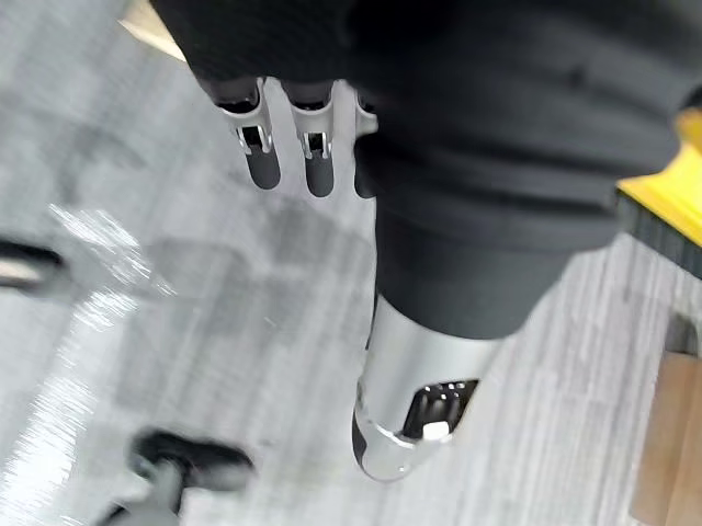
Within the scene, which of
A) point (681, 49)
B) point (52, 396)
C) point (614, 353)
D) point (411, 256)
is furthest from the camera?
point (614, 353)

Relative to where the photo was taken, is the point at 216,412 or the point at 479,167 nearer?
the point at 479,167

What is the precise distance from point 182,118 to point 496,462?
0.98 m

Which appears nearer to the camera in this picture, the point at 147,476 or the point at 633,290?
the point at 147,476

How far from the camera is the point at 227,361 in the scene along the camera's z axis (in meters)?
0.57

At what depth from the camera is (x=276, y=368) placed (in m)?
0.60

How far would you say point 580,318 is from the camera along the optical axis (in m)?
0.93

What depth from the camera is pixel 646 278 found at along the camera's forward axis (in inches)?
42.68

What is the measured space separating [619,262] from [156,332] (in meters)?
1.23

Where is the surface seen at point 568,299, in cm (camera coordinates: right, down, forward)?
(57.4, 7.5, 91.0)

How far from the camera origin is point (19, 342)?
47.7 cm

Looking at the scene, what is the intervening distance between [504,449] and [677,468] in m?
0.79

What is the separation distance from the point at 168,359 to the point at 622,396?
1.23m

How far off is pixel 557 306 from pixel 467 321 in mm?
967

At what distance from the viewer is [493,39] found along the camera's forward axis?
1.66 inches

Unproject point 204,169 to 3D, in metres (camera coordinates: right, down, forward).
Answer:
(-0.265, -0.176, 0.564)

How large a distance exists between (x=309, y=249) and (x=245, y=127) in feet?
1.58

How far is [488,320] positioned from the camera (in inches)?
2.78

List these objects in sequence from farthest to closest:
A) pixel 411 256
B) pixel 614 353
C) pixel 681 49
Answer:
1. pixel 614 353
2. pixel 411 256
3. pixel 681 49

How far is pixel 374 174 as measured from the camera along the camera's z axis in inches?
2.44

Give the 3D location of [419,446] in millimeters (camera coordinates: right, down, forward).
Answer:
(20, 59, 111)

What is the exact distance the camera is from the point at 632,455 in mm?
1019
